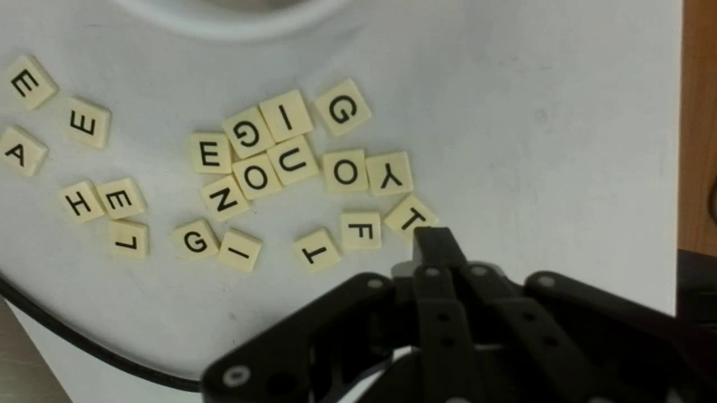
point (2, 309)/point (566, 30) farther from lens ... Point (2, 309).
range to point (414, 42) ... 16.5 centimetres.
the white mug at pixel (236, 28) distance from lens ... 17.1 centimetres.
